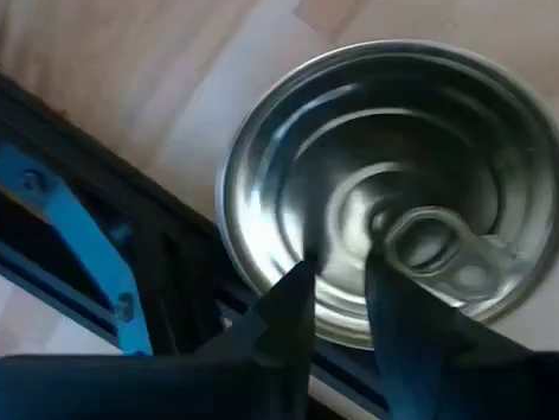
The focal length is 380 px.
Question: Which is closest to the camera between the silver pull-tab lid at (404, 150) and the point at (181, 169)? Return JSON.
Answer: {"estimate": "silver pull-tab lid at (404, 150)"}

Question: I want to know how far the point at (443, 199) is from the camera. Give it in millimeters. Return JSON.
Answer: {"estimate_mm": 93}

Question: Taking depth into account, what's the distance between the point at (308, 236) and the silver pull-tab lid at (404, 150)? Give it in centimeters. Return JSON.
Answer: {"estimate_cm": 3.3}

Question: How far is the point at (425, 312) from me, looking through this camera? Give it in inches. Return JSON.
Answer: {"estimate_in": 2.8}

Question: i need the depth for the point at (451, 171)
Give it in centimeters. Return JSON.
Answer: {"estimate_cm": 9.2}

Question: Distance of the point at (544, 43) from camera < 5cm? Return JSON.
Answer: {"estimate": false}

